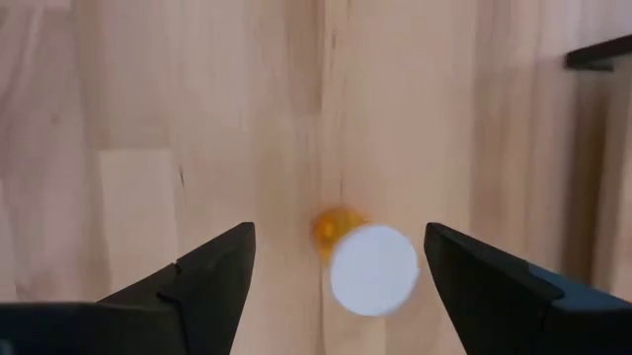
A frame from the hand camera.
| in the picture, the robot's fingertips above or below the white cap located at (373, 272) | Above. |
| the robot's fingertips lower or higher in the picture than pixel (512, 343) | Higher. |
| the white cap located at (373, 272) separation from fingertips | 2.2 inches. |
